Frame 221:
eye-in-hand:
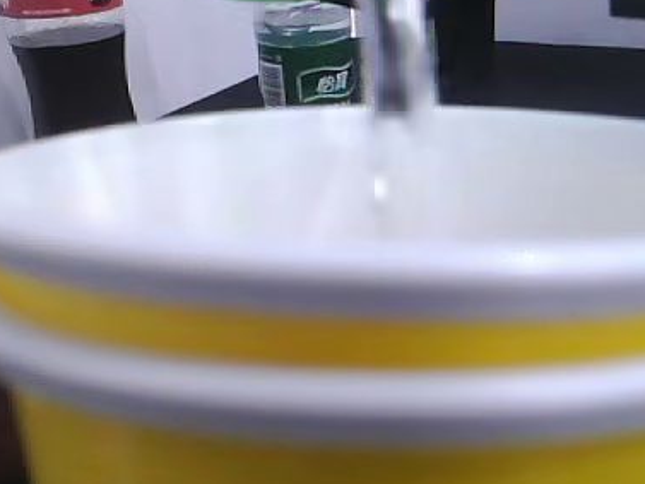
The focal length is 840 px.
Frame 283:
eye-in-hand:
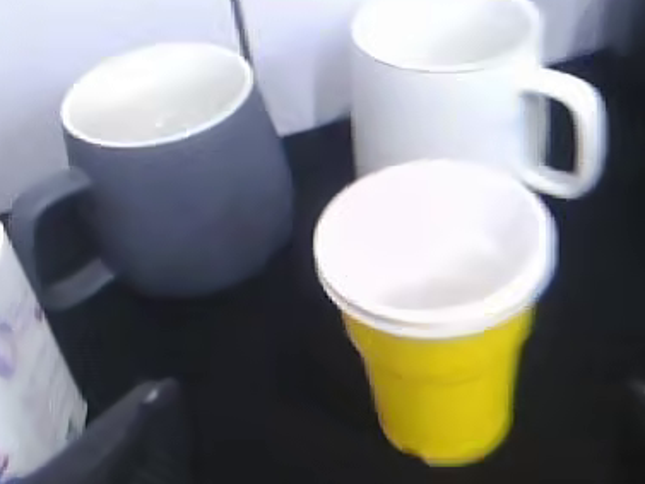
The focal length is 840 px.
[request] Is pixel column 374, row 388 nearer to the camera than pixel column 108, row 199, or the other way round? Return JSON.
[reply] {"answer": "pixel column 374, row 388"}
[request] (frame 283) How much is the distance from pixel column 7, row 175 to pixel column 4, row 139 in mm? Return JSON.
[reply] {"answer_mm": 20}
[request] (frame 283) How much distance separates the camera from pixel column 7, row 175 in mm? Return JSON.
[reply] {"answer_mm": 429}
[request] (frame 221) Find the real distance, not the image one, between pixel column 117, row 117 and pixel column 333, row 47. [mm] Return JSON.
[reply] {"answer_mm": 123}
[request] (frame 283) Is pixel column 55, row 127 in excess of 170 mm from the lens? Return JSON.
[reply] {"answer": true}
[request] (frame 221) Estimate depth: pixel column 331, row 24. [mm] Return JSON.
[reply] {"answer_mm": 468}
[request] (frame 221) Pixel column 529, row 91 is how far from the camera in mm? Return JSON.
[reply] {"answer_mm": 572}
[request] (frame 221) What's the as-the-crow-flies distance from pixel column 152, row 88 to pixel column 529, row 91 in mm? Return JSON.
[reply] {"answer_mm": 260}
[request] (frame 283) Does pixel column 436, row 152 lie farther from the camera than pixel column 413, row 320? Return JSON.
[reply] {"answer": true}
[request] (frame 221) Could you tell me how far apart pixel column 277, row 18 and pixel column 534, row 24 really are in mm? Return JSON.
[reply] {"answer_mm": 337}
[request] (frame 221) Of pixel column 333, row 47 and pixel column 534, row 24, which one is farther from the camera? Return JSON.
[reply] {"answer": "pixel column 534, row 24"}
